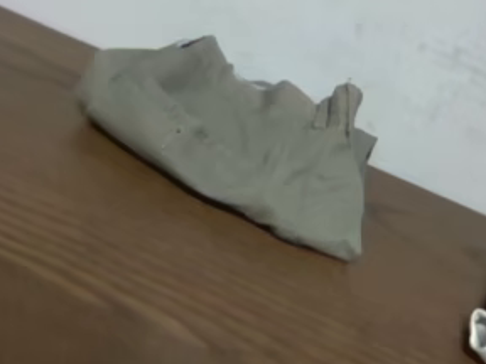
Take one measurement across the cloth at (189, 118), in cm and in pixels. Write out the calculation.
True size ≈ 24.9 cm
Edge pixels: (82, 81), (361, 177)
Apparent size = √((361 − 82)² + (177 − 81)²) = 295 px
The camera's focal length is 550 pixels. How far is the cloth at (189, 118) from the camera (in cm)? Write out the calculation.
Distance from the camera = focal length × true size / apparent size = 550 × 24.9 / 295 = 46.4 cm
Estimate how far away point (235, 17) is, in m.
0.58
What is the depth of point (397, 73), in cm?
57.8
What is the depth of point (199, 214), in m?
0.43
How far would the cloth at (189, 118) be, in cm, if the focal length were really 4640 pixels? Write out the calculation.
Distance from the camera = focal length × true size / apparent size = 4640 × 24.9 / 295 = 391.6 cm
